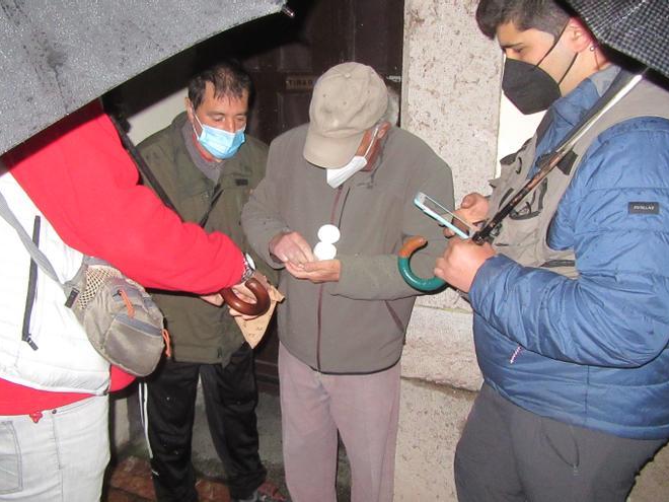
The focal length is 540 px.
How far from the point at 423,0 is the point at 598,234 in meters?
1.47

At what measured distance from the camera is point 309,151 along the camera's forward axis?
2.21 meters

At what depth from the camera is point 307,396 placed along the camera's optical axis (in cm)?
258

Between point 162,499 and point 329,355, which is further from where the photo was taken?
point 162,499

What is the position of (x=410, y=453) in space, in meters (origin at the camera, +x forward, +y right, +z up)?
(3.07, 0.42, -1.15)

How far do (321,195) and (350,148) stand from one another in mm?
263

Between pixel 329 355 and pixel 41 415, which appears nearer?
pixel 41 415

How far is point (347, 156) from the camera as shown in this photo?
218cm

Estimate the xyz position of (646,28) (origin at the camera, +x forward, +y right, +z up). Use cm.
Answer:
(105, 58, 42)

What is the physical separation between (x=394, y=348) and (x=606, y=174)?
1292 mm

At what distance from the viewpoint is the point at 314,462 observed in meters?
2.70

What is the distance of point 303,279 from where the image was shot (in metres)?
2.38

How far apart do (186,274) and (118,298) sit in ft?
0.82

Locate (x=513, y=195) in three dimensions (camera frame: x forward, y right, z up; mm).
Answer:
(1812, 587, 184)

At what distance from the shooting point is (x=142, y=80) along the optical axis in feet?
10.9

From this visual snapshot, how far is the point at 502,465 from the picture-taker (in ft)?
6.80

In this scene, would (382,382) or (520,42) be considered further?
(382,382)

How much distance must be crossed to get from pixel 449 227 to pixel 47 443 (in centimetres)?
154

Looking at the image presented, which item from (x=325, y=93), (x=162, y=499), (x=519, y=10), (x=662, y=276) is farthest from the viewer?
(x=162, y=499)

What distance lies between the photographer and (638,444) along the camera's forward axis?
1742 mm

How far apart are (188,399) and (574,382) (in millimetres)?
1978

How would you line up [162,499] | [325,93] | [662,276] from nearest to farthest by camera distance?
[662,276], [325,93], [162,499]

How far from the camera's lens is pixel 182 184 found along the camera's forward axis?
260 cm
